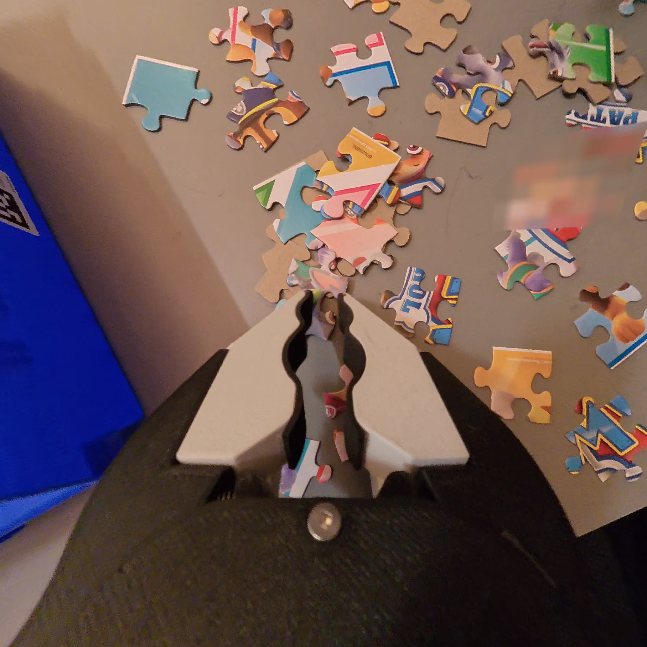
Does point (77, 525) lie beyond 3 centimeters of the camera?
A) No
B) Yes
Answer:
B
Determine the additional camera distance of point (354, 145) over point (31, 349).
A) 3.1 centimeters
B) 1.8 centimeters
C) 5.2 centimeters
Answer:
C
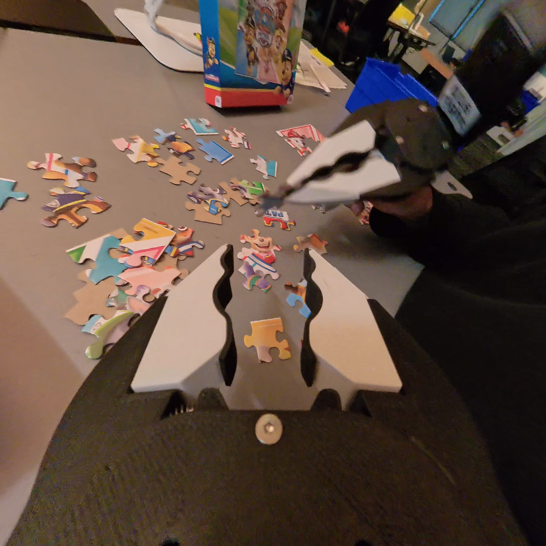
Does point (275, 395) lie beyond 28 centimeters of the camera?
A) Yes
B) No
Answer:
B
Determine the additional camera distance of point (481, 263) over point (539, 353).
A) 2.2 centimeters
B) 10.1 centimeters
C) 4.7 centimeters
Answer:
B
